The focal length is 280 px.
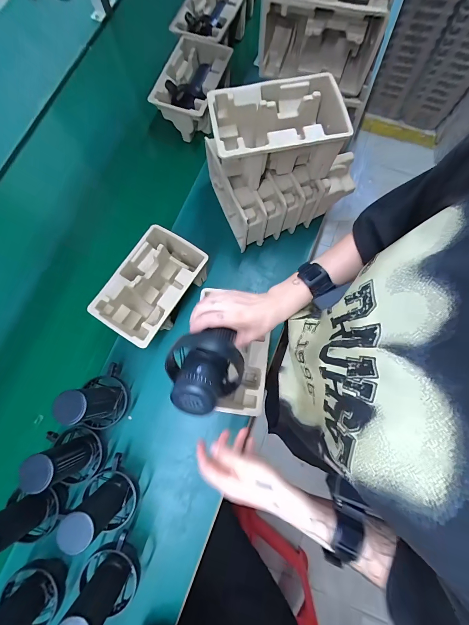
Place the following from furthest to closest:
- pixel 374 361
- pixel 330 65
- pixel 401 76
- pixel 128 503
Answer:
pixel 401 76, pixel 330 65, pixel 128 503, pixel 374 361

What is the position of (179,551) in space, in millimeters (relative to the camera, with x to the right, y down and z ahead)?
(-108, 466, 539)

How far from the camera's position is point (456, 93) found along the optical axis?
142.6cm

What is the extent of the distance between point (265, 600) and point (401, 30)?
2.02 metres

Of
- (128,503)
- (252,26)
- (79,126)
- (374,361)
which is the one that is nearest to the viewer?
(374,361)

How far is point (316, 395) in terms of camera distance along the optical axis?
13.22 inches

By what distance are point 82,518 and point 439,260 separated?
0.54 metres

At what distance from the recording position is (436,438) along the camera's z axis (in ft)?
0.59

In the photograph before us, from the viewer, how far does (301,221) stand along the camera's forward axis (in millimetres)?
655

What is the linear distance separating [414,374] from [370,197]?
62.26 inches

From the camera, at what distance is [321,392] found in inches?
12.54

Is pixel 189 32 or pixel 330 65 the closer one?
pixel 330 65

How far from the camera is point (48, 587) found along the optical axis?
475mm

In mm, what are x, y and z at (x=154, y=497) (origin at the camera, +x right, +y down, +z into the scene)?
(-166, 380, 568)

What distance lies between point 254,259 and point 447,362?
528 mm

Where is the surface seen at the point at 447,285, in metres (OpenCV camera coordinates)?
(0.149, -0.019, 0.193)

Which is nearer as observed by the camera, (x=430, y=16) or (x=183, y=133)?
(x=183, y=133)

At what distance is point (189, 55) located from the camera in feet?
2.28

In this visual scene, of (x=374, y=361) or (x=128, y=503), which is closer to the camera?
(x=374, y=361)

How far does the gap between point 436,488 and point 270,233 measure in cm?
56.2

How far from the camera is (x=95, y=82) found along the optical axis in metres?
1.02

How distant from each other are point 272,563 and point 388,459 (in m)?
1.26

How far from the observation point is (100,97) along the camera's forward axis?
1.06 meters
